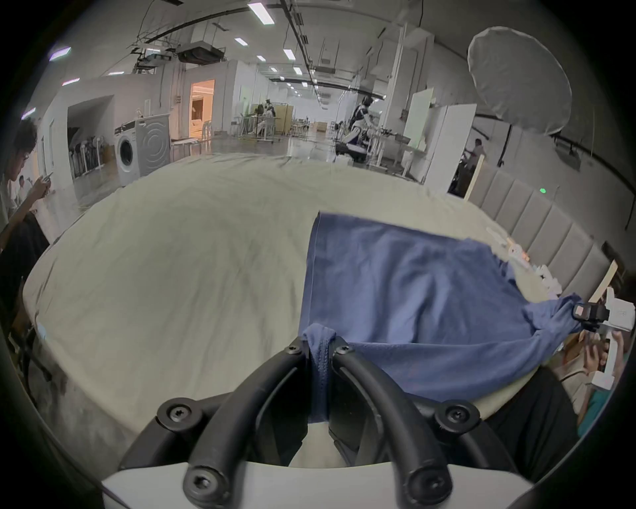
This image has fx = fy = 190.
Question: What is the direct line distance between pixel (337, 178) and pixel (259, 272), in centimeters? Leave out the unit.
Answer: 58.5

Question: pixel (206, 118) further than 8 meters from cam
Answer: No

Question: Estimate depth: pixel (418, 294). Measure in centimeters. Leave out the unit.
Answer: 26.5

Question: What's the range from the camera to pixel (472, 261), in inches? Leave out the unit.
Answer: 14.5

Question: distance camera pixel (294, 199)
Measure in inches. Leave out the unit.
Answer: 18.8

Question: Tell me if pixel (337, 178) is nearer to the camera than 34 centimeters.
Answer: No

